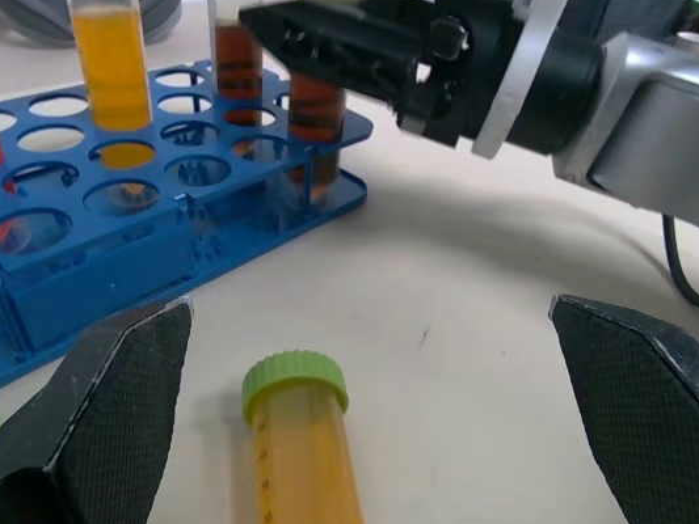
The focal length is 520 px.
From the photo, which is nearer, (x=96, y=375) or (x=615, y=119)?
(x=96, y=375)

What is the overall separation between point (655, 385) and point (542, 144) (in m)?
0.174

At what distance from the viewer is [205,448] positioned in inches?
6.57

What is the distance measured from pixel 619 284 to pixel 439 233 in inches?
3.45

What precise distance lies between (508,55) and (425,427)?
140 mm

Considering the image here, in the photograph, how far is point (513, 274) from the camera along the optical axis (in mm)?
249

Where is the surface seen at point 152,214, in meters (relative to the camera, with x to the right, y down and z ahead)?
(-0.072, -0.018, 0.188)

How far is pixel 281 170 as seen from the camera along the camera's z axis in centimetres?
22.8

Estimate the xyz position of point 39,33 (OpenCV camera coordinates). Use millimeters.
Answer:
(-266, -197, 432)

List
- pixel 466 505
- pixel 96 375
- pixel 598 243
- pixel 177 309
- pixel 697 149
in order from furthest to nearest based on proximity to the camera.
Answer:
pixel 598 243, pixel 697 149, pixel 466 505, pixel 177 309, pixel 96 375

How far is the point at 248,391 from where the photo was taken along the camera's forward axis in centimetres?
16.5

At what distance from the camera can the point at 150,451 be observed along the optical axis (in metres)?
0.077

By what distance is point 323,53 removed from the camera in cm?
21.0

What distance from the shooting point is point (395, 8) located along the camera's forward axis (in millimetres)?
212

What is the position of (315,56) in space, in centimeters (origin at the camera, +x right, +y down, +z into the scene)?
(-1.4, -8.5, 21.3)

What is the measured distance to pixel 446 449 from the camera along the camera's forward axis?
17.3 centimetres

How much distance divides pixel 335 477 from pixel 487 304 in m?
0.120

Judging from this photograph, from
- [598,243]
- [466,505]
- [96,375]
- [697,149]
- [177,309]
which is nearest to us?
[96,375]

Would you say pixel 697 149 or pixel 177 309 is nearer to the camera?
pixel 177 309

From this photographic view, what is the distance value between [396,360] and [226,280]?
0.085 metres

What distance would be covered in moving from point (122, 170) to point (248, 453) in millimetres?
125

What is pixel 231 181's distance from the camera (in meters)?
0.212
